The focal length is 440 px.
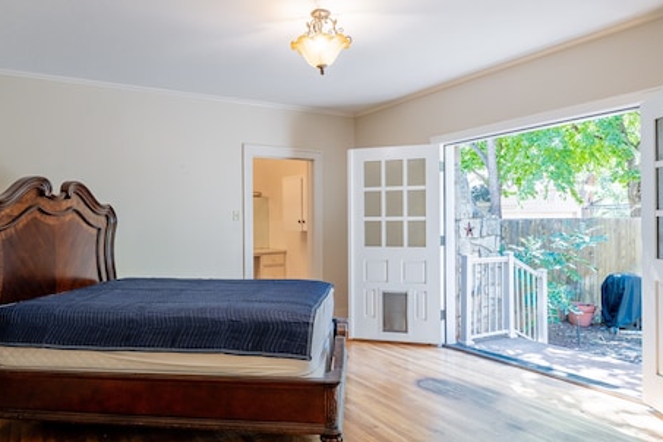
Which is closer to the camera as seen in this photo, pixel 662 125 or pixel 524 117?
pixel 662 125

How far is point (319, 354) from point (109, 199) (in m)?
2.66

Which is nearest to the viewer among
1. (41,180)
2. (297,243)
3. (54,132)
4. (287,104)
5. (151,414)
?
(151,414)

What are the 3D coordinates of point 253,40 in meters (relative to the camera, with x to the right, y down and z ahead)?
(-0.56, -1.29, 3.19)

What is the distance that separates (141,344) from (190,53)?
2.26 metres

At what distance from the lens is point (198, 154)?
4414 mm

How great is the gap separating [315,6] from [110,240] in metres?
2.49

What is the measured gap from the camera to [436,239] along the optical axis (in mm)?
4497

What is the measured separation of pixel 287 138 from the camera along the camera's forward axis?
5.01m

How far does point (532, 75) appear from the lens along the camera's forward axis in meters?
3.80

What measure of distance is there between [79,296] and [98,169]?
1690mm

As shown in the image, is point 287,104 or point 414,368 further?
point 287,104

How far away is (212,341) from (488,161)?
569 centimetres

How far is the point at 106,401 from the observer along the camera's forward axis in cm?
218

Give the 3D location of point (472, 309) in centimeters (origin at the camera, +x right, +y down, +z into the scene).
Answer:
(152, 98, 504)

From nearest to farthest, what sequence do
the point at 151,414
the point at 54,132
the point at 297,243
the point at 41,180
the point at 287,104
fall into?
1. the point at 151,414
2. the point at 41,180
3. the point at 54,132
4. the point at 287,104
5. the point at 297,243

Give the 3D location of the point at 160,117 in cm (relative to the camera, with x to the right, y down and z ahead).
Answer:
(-167, -100, 421)

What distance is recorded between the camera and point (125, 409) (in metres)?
2.18

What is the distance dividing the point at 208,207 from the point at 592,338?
14.9 feet

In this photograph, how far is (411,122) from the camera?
4853 millimetres

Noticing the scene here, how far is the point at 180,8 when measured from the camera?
2669mm

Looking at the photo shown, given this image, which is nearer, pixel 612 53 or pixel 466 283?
pixel 612 53

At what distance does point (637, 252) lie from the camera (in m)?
5.71
